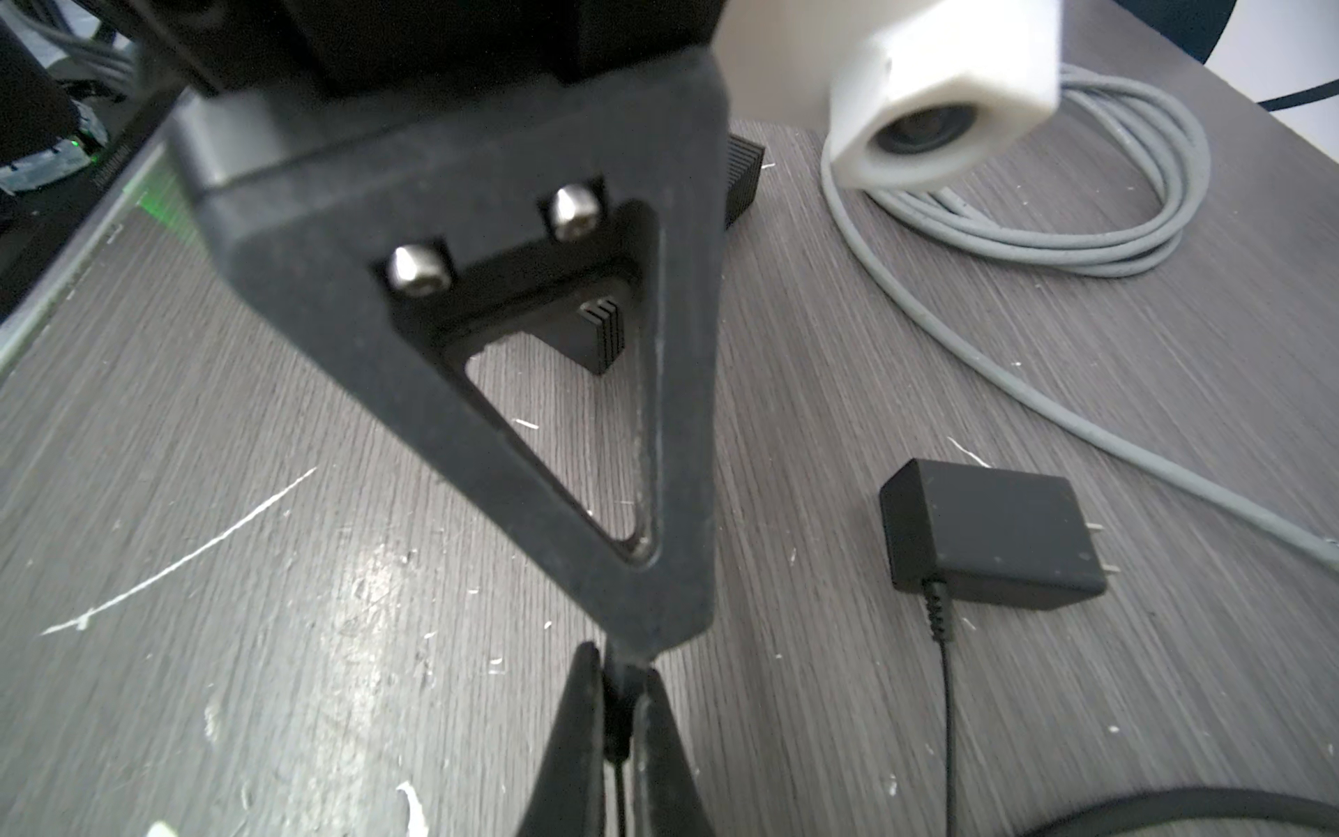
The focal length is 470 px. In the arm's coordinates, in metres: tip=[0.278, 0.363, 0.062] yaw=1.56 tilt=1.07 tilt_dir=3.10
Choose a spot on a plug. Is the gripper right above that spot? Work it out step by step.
Plug: pixel (983, 530)
Spot straight below the gripper: (636, 689)
Gap right in the picture ≈ 0.105 m
Gap up in the picture ≈ 0.040 m
Picture right, in the arm's axes = (cos(yaw), sin(yaw)) = (cos(1.56), sin(1.56)) = (0.011, 1.000)
Picture up, in the arm's axes = (-sin(yaw), cos(yaw)) = (-1.000, 0.011)
Move = gap right × picture right + gap up × picture up = 0.105 × (0.011, 1.000) + 0.040 × (-1.000, 0.011) = (-0.039, 0.105) m
New position = tip + move = (0.278, 0.363) + (-0.039, 0.105) = (0.239, 0.468) m
Distance to move = √((-0.039)² + 0.105²) = 0.112 m
Lined up (within 0.02 m)? 0.112 ≥ 0.02, so no
